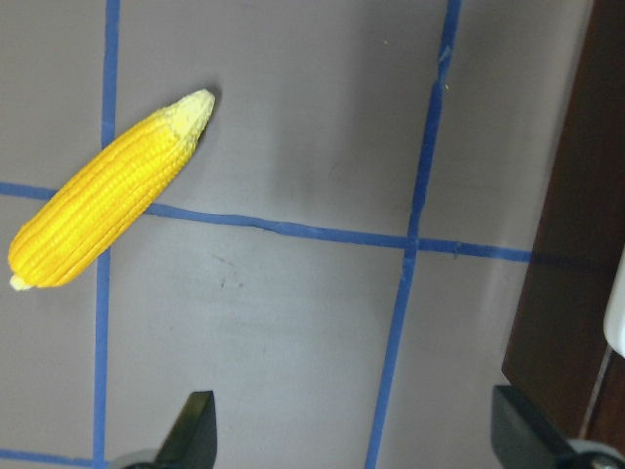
Along the camera's viewing axis, the spot at pixel (x=119, y=73) is 33 cm out.
In camera coordinates, the spot at pixel (x=365, y=92) has a depth of 34 cm.
The camera sees the spot at pixel (x=567, y=207) at a depth of 33 cm.
The spot at pixel (x=318, y=16) is at a depth of 33 cm.
In camera coordinates, the spot at pixel (x=267, y=352) has a depth of 38 cm.
